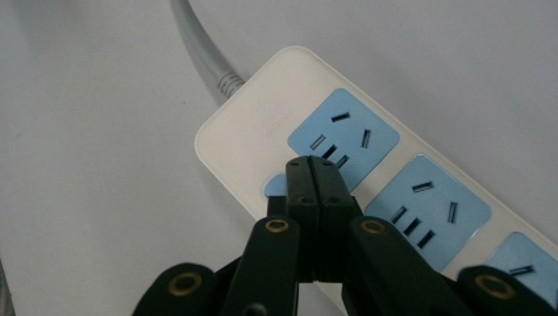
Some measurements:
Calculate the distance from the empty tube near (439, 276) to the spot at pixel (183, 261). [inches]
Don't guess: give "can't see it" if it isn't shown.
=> can't see it
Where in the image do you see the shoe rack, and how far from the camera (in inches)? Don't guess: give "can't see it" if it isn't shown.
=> can't see it
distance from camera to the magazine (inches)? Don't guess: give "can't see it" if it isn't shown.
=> can't see it
